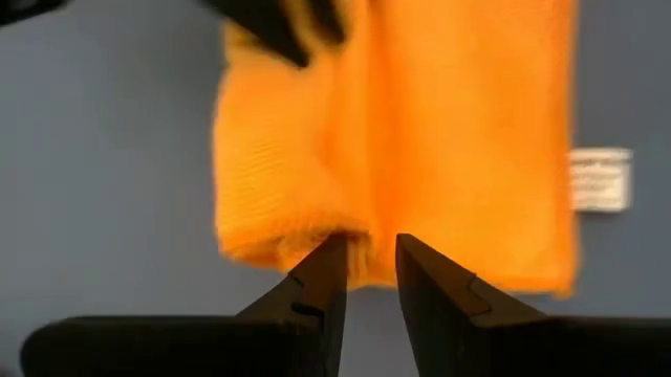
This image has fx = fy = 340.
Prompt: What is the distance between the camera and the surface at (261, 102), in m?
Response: roughly 0.120 meters

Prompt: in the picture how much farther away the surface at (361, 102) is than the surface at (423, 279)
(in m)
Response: roughly 0.063 meters

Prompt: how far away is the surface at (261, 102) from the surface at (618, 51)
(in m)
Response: roughly 0.134 meters

